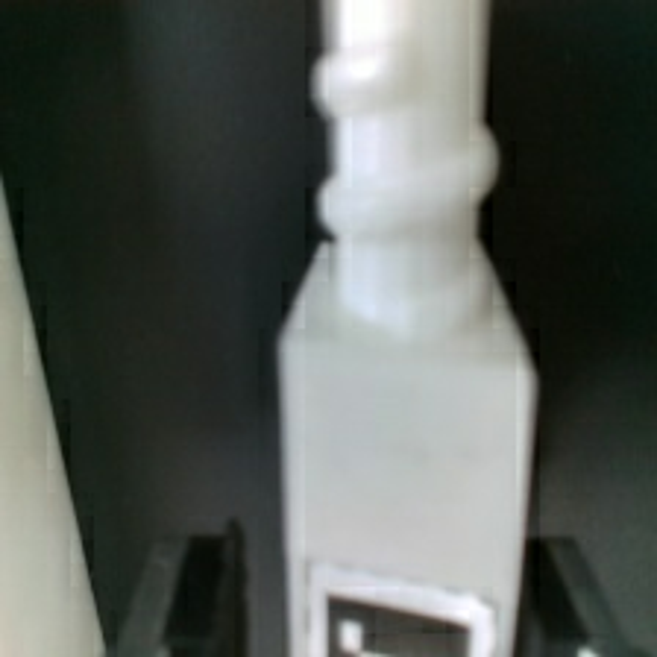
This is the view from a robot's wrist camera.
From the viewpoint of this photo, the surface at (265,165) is 3.4 in away.
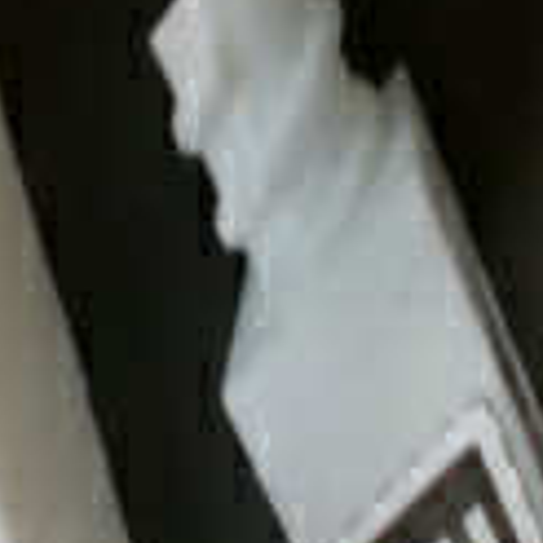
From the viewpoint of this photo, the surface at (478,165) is 4.4 in away.
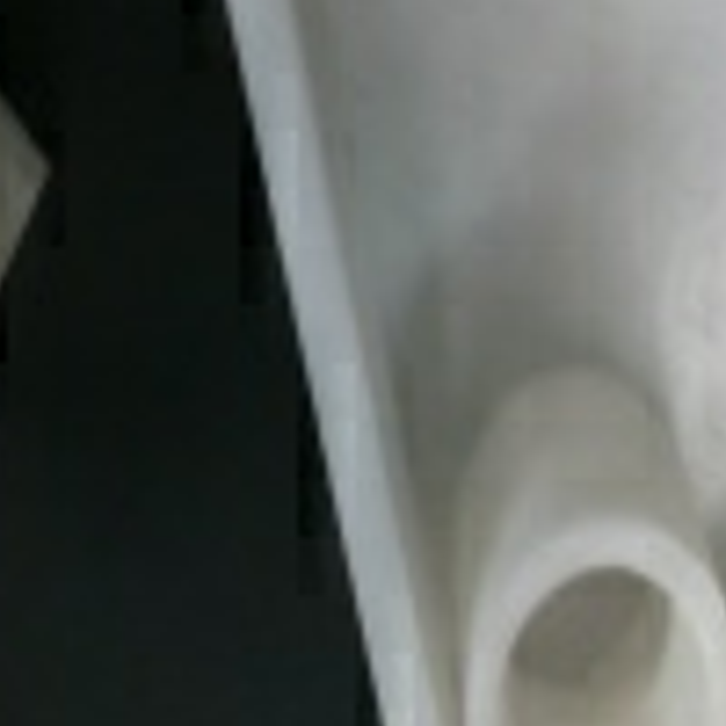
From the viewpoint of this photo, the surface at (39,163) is 6.1 in away.
